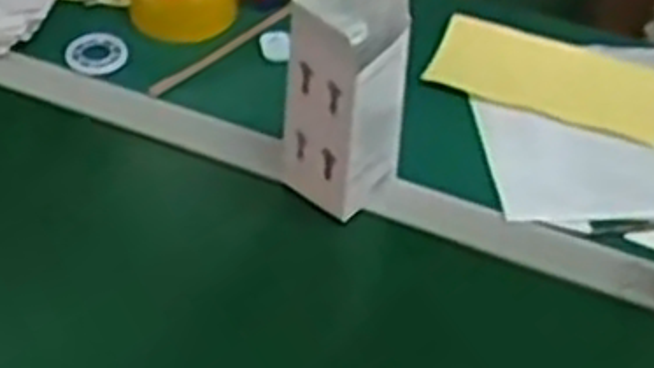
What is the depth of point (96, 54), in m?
1.064
